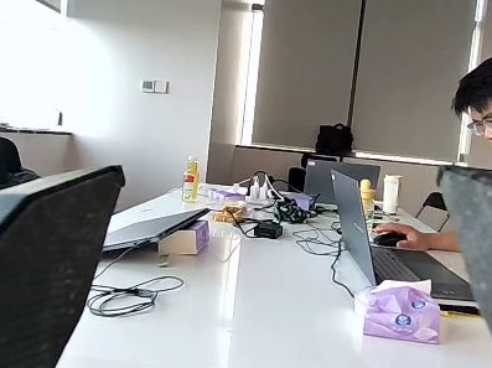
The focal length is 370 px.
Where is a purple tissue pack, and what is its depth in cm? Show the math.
Position in the image: (403, 312)
Edges: (357, 312), (439, 312)
Size in the image = 439 - 357 = 82 px
Actual size ≈ 12.6 cm
Depth = focal length * actual size / size in the image = 370 * 12.6 / 82 = 56.9 cm
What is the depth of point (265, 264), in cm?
87.5
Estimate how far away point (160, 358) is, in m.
0.481
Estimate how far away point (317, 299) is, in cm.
70.9
